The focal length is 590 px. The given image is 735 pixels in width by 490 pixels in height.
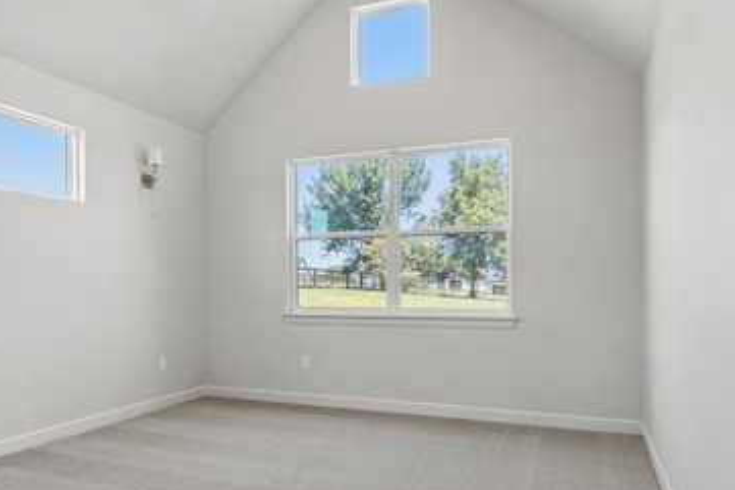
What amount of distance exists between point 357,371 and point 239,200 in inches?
78.6

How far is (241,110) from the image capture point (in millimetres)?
5720

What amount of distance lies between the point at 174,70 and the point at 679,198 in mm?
3849

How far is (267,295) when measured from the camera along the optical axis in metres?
5.50

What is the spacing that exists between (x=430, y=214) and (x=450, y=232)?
24 centimetres

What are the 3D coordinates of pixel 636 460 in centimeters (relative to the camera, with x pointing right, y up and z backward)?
(166, -136, -375)

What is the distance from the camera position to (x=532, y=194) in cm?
479

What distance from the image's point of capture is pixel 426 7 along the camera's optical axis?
524cm

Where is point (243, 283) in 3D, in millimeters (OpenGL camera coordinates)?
(-1214, -382, -5611)

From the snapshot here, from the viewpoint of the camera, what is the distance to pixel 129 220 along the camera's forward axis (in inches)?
190

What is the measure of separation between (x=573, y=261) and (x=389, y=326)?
1.53 m

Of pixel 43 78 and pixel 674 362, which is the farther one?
pixel 43 78

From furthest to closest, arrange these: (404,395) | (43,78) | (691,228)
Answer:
(404,395), (43,78), (691,228)

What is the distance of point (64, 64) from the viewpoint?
415cm

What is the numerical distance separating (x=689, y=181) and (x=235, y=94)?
13.9 feet

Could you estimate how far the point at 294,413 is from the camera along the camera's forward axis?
4.92 meters

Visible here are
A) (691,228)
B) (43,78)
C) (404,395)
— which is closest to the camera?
(691,228)

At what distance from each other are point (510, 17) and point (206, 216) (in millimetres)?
3188

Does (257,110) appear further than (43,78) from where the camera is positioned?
Yes

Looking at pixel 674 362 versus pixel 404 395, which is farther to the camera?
pixel 404 395

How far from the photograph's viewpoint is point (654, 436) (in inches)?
145

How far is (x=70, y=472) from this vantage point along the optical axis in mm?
3256

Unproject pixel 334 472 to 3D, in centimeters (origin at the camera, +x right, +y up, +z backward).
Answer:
(-20, -136, -340)
